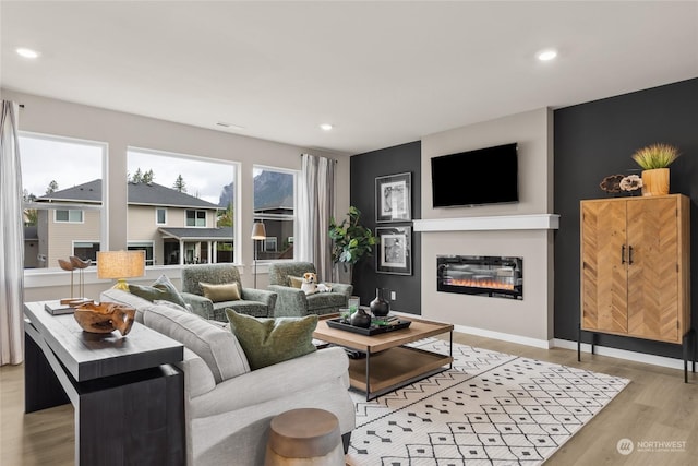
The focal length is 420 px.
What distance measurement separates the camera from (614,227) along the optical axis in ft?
13.0

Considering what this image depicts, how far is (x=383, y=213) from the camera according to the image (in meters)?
6.76

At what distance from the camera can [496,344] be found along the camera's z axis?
479cm

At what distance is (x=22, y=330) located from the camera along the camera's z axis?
162 inches

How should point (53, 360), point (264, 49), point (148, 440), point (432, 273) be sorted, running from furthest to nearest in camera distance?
point (432, 273), point (264, 49), point (53, 360), point (148, 440)

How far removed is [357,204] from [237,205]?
84.5 inches

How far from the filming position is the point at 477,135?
5.29 metres

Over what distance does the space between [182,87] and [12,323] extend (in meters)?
2.79

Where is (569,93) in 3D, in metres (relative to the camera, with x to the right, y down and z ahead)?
(2.22, -1.40, 4.22)

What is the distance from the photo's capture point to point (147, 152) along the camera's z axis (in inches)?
202

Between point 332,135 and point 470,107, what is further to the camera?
point 332,135

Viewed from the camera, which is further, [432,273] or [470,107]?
[432,273]

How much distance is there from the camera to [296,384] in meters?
1.95

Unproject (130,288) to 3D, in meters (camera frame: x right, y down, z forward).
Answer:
(-1.63, 0.41, 3.13)

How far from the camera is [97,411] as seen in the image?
1.50 metres

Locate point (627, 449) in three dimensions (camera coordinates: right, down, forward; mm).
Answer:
(1609, 1247, 2426)

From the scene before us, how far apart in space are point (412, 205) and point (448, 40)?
3397mm

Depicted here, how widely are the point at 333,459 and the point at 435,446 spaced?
1029mm

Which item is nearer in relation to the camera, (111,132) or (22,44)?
(22,44)

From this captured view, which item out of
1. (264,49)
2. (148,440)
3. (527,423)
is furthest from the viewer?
(264,49)

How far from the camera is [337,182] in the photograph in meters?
7.12

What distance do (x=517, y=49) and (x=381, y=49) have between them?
41.3 inches

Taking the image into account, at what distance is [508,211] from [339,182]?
3050 mm
